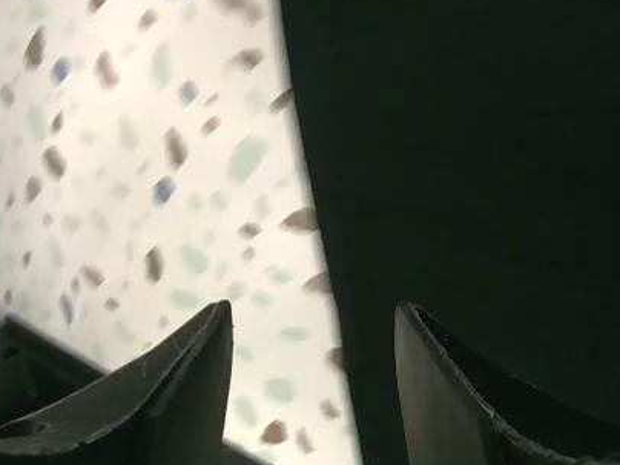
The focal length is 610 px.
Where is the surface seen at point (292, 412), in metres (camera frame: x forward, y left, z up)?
(0.304, 0.009, -0.091)

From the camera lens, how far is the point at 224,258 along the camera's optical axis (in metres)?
0.31

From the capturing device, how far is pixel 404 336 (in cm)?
13.3

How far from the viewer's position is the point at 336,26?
23.7 cm

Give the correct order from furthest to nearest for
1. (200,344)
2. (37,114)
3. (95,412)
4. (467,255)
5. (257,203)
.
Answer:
1. (37,114)
2. (257,203)
3. (467,255)
4. (200,344)
5. (95,412)

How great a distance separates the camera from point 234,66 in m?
0.28

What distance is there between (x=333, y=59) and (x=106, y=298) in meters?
0.22

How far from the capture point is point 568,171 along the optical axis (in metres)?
0.20

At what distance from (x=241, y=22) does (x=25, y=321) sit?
29.1 cm

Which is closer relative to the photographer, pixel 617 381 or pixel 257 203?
pixel 617 381

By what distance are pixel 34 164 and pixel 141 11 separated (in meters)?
0.14

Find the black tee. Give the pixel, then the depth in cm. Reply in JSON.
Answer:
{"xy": [550, 97], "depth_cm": 19.8}

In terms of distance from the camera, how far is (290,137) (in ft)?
0.87

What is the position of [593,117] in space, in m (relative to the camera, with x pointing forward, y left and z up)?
(0.192, -0.090, 0.037)

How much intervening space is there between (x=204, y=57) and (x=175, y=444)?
0.741 feet

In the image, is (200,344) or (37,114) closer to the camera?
(200,344)

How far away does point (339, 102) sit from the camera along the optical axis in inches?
9.62

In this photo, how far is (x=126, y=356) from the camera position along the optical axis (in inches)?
14.80
